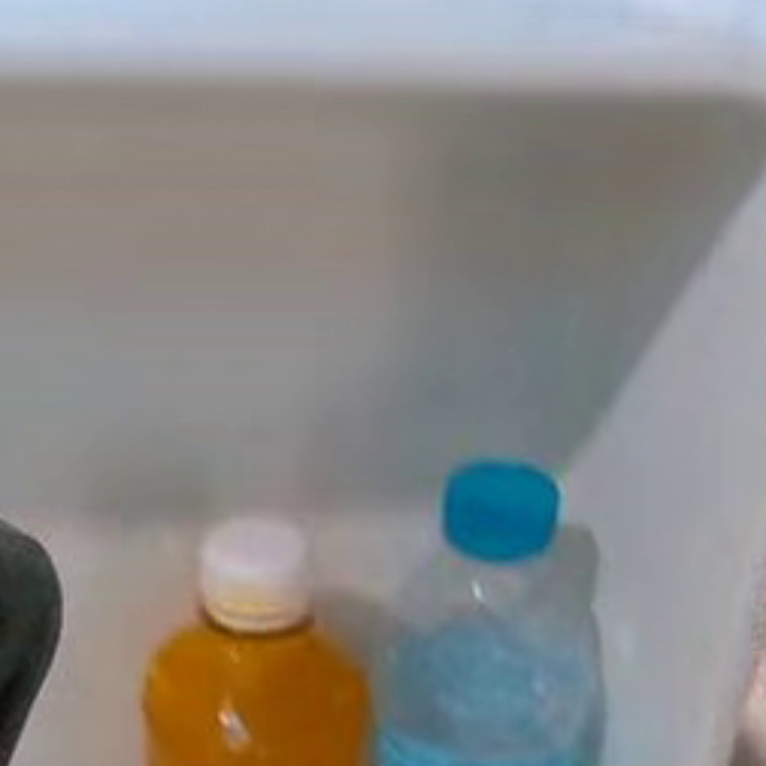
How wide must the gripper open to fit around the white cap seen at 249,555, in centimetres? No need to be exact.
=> Something like 3 centimetres.
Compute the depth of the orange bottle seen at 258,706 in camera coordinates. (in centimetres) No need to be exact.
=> 33 centimetres, roughly.
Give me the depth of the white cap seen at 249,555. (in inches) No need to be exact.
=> I'd estimate 12 inches.
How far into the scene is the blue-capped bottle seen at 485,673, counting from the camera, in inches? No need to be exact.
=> 13 inches.
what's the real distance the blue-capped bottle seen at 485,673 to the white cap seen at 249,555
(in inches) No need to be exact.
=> That's roughly 3 inches.
